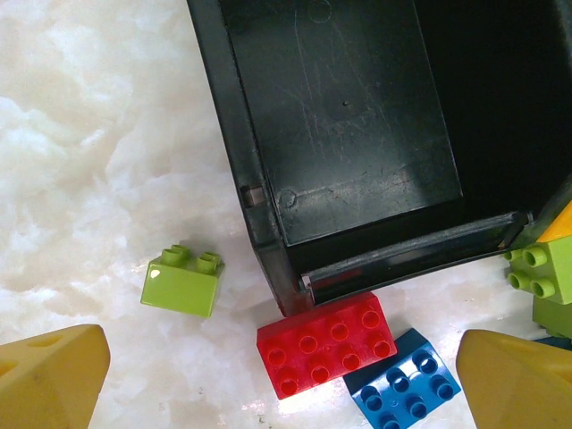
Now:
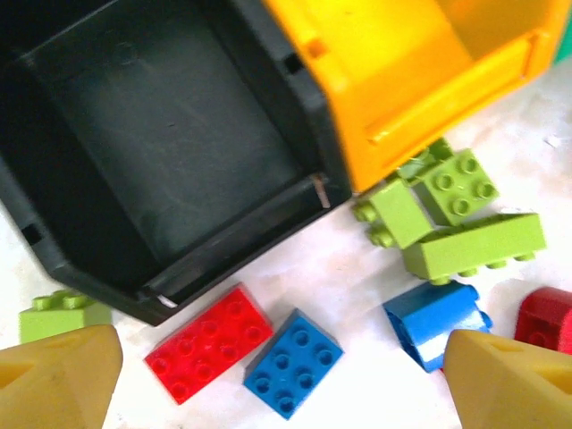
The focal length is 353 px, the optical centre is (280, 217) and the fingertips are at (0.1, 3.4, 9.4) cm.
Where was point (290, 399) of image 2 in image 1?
[397, 424]
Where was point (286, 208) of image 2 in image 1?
[469, 237]
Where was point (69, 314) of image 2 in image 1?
[201, 278]
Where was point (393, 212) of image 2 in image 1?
[567, 264]
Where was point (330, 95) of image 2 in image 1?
out of view
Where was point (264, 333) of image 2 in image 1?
[390, 350]
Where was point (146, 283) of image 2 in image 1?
[308, 273]
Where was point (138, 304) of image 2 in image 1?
[297, 295]
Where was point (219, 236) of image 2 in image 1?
[396, 248]
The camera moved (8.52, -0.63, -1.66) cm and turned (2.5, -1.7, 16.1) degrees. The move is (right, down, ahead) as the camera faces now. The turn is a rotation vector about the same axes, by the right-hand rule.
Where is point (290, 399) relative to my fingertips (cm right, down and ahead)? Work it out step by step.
Same point in image 1: (397, 424)
Lens distortion: small
With the camera's turn undone = (397, 424) rotated by (-2.5, 1.7, -16.1) degrees = (469, 404)
Disparity in x = 469 − 290 = 179 px
Pixels from centre = 469 − 280 = 189 px
Depth = (focal length × move right − pixels from centre × move ahead) / disparity = (353 × 8.52 − 189 × (-1.66)) / 179 = (3007.56 − (-313.74)) / 179 = 3321.3 / 179 = 18.6 cm
Right of the camera ≈ 0.5 cm
Down from the camera ≈ 9.8 cm
Offset = (right, down, depth) − fingertips = (0.5, 9.8, 18.6) − (0.1, 3.4, 9.4) = (0.4, 6.4, 9.2) cm
Would closing now pinch that exact spot? no
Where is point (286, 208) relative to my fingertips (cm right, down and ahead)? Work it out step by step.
Same point in image 1: (469, 237)
Lens distortion: small
With the camera's turn undone = (469, 237) rotated by (-2.5, 1.7, -16.1) degrees = (483, 197)
Disparity in x = 483 − 286 = 197 px
Pixels from centre = 483 − 280 = 203 px
Depth = (focal length × move right − pixels from centre × move ahead) / disparity = (353 × 8.52 − 203 × (-1.66)) / 197 = (3007.56 − (-336.98)) / 197 = 3344.54 / 197 = 17.0 cm
Right of the camera = (x − centre x) × depth / focal length = (286 − 280) × 17.0 / 353 = 0.3 cm
Down from the camera = (y − centre y) × depth / focal length = (208 − 217) × 17.0 / 353 = -0.4 cm
Offset = (right, down, depth) − fingertips = (0.3, -0.4, 17.0) − (0.1, 3.4, 9.4) = (0.2, -3.8, 7.6) cm
Would closing now pinch that exact spot? no
